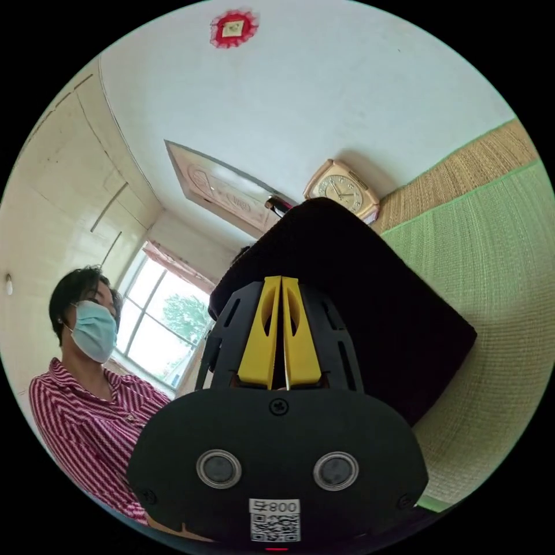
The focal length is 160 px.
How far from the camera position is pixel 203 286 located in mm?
3431

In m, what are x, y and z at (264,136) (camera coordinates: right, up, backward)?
(-0.104, 0.961, -0.819)

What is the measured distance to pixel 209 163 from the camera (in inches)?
52.15

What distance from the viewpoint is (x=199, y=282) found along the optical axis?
3.43m

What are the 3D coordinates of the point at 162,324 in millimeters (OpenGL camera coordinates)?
(-3089, -1078, -3542)

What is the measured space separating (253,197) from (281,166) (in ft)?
2.07

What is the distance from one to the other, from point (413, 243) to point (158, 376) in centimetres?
555.3

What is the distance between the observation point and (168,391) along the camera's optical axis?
3.27m

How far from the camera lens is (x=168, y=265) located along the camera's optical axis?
11.202ft

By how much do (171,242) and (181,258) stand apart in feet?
1.78

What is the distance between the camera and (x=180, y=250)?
352.7 centimetres

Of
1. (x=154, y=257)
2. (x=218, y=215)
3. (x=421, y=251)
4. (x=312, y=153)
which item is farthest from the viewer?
(x=154, y=257)

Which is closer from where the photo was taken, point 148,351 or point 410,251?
point 410,251

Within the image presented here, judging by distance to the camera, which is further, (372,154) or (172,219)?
(172,219)

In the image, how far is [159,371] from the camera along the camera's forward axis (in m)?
3.37

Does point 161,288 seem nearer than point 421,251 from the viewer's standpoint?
No

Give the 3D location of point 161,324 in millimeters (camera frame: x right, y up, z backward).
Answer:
(-3110, -1095, -3539)

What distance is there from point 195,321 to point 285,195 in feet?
11.91

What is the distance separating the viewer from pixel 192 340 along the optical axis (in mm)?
3615

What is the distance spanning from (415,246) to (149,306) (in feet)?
16.60

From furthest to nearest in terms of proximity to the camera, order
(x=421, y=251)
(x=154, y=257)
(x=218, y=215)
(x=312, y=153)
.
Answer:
1. (x=154, y=257)
2. (x=218, y=215)
3. (x=312, y=153)
4. (x=421, y=251)

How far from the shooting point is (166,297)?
361.1cm

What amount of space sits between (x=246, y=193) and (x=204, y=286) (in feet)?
8.28
